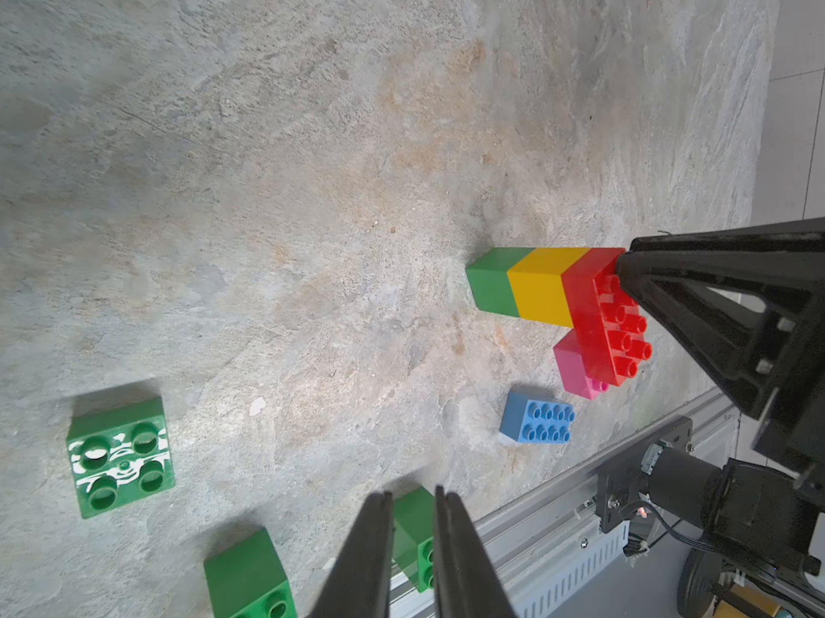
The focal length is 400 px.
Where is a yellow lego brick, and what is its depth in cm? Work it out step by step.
Pixel: (536, 273)
Edges: (537, 320), (551, 248)
Size in pixels = √((551 - 537)² + (320 - 248)²) = 73 px
Physical size ≈ 4.2 cm
Distance = focal length × physical size / size in pixels = 400 × 4.2 / 73 = 23.0 cm
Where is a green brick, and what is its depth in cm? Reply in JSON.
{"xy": [119, 440], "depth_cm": 15.8}
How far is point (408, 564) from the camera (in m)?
0.24
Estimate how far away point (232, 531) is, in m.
0.20
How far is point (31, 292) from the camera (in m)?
0.15
